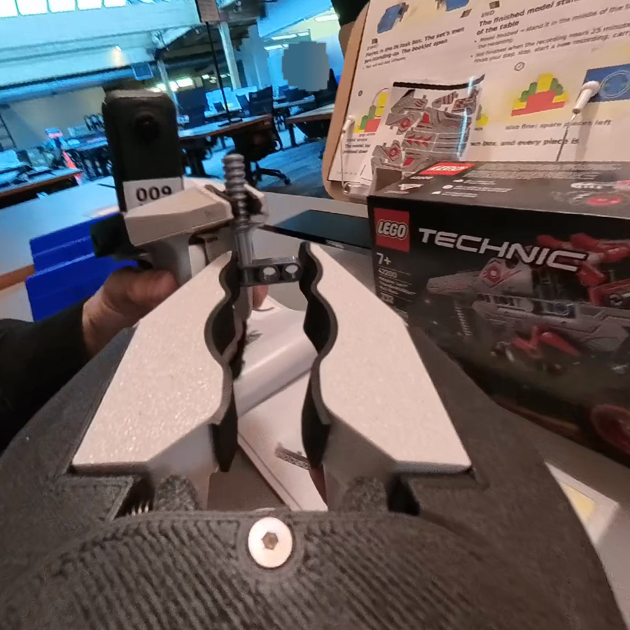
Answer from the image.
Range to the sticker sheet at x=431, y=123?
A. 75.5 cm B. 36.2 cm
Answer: B
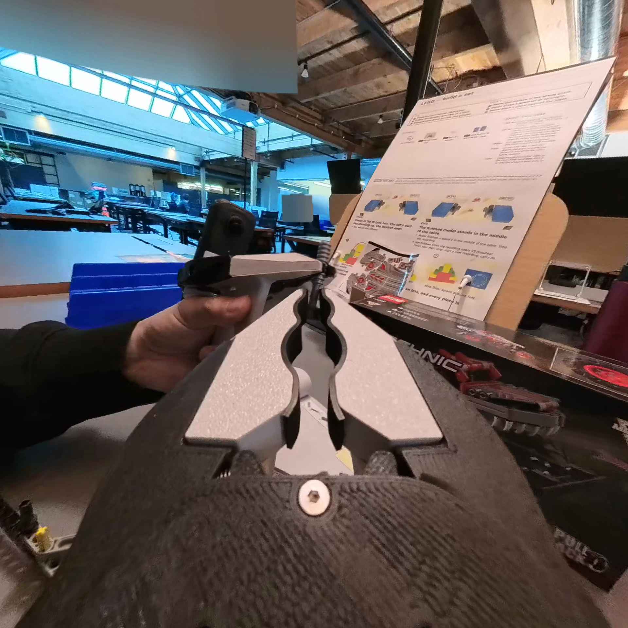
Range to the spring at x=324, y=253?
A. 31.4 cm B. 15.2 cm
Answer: B
